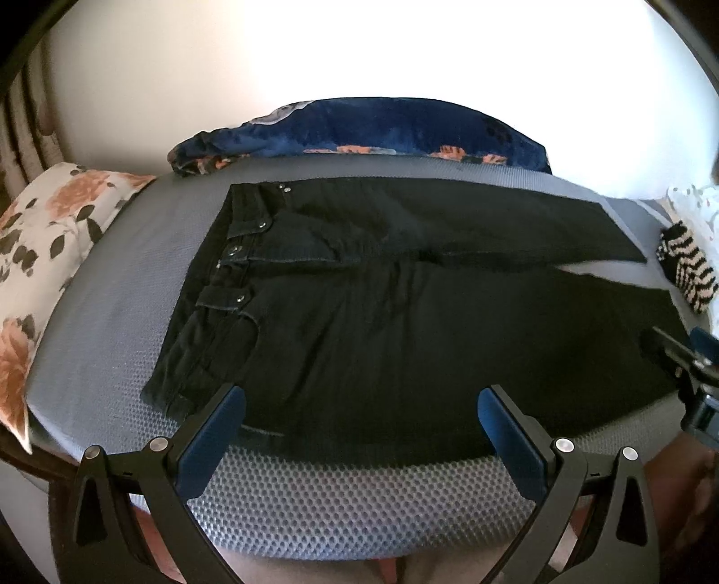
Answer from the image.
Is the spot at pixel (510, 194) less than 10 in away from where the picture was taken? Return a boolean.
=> False
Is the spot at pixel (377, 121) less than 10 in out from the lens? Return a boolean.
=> False
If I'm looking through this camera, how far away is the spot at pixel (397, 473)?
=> 6.7 in.
